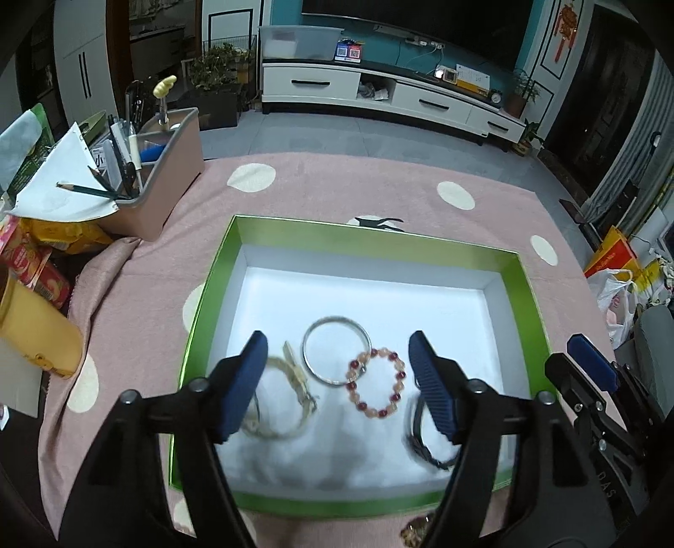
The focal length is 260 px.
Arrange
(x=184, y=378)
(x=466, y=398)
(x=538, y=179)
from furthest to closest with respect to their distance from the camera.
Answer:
(x=538, y=179) → (x=184, y=378) → (x=466, y=398)

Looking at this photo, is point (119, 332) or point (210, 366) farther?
point (119, 332)

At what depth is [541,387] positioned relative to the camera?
15.3 centimetres

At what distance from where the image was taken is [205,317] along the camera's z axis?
15.6cm

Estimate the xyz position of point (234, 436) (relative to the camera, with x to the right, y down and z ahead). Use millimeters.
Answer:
(-80, 132, 159)

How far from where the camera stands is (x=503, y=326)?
0.747 ft

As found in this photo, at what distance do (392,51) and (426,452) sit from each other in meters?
2.097

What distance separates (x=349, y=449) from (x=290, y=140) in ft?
4.609

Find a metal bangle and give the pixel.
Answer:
(337, 355)

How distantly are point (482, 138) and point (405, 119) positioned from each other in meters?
0.690

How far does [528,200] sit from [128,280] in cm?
70.6

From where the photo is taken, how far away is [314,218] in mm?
310

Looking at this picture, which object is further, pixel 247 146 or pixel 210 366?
pixel 247 146

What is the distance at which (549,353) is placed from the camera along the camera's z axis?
0.509ft

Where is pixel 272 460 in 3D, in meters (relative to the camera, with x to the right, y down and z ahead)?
(-0.049, 0.147, 0.153)

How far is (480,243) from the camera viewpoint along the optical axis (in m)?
0.327

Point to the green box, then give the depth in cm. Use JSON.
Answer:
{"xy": [530, 295], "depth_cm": 19.2}

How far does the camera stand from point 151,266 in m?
0.237

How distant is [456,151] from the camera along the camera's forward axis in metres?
1.526
